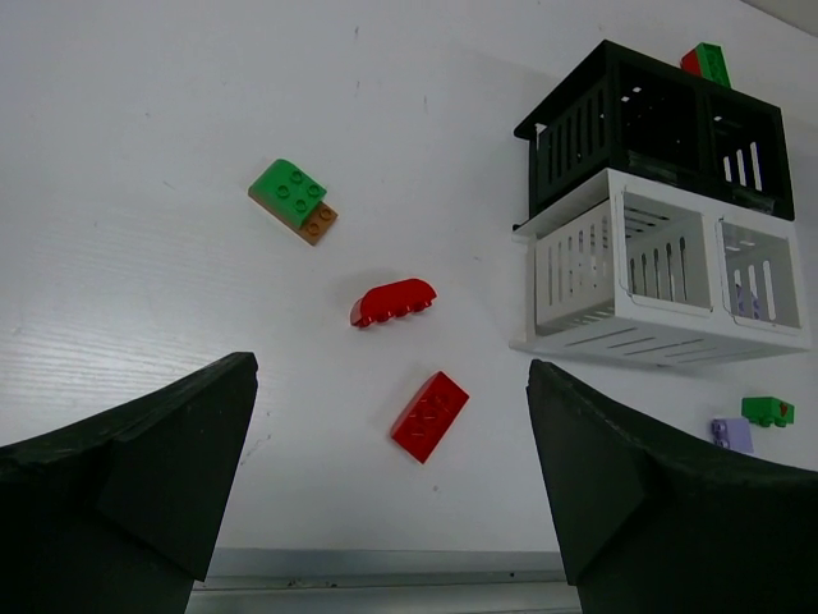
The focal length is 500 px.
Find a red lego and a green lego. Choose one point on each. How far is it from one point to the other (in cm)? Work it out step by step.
Red lego: at (439, 402), depth ≈ 37.8 cm
Green lego: at (762, 409), depth ≈ 49.6 cm
Difference in the image plane ≈ 33.2 cm
Depth difference = 49.6 - 37.8 = 11.8 cm
Straight-line distance = √(difference in the image plane² + depth difference²) = √(33.2² + 11.8²) = 35.2 cm
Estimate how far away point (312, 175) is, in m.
0.40
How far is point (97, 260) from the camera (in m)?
0.34
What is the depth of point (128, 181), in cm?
35.5
